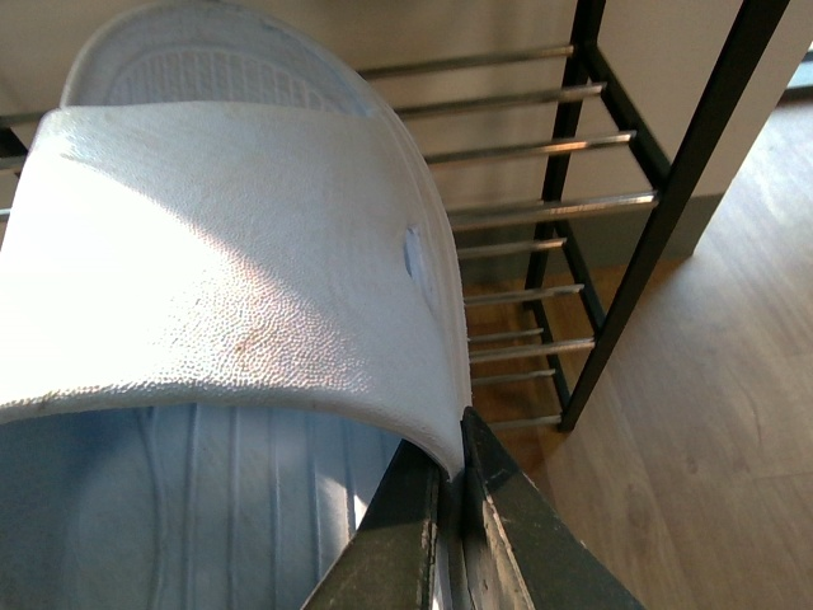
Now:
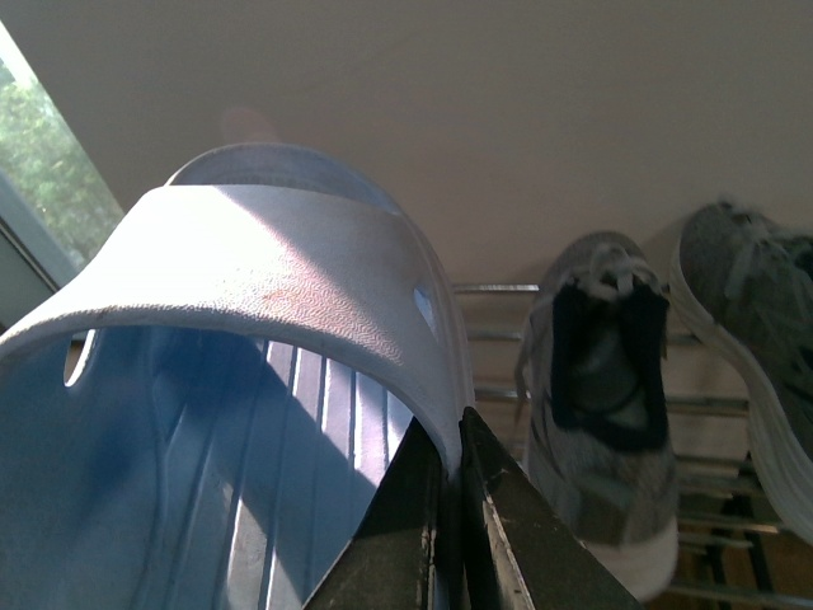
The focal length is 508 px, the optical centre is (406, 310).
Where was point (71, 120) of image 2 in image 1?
out of view
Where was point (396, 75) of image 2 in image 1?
out of view
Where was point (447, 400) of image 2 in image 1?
on the gripper
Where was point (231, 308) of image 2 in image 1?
moved
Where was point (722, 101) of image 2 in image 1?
out of view
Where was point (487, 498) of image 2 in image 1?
on the gripper
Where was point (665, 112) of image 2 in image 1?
out of view
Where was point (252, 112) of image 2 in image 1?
out of view
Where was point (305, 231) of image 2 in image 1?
moved
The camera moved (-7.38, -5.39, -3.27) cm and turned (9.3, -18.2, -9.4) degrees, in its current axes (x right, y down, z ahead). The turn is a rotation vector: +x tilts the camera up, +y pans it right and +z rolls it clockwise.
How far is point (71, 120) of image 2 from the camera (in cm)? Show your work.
Same point in image 1: out of view, so can't triangulate
Depth by eye ≈ 47.7 cm
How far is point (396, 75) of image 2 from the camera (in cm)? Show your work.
Same point in image 1: out of view, so can't triangulate
Depth by eye ≈ 38.1 cm
